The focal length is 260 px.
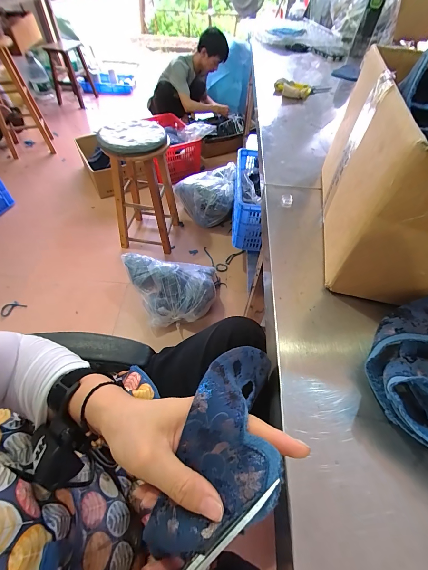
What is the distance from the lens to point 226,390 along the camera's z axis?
0.680ft

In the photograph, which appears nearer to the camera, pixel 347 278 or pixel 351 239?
pixel 351 239

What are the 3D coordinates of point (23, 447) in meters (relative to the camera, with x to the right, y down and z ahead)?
(-0.201, 0.171, 0.278)

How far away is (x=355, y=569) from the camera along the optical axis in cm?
20.9

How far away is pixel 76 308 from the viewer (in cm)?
137.8

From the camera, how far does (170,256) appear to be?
152.8cm

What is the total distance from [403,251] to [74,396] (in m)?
0.370

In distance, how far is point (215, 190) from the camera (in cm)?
149.9

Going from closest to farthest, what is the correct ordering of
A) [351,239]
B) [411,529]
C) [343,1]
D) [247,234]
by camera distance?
[411,529], [351,239], [247,234], [343,1]

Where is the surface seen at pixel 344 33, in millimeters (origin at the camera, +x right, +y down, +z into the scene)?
(677, -1304, 1373)

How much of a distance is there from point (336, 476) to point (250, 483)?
0.130 meters

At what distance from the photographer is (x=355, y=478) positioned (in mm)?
243

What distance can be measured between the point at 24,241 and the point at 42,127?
117.9 cm

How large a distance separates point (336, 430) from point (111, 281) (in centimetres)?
133.1

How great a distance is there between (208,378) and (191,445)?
47 mm

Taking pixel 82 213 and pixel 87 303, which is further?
pixel 82 213

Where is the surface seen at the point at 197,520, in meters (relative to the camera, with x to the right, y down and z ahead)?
(-0.011, 0.149, 0.167)

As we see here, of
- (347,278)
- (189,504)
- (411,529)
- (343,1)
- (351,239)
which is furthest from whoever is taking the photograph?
(343,1)

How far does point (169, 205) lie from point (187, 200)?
0.163 meters

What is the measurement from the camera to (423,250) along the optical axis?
28.1 centimetres

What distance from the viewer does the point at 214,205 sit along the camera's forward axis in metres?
1.519

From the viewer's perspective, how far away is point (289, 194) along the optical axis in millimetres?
505

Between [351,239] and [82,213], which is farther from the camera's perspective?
[82,213]
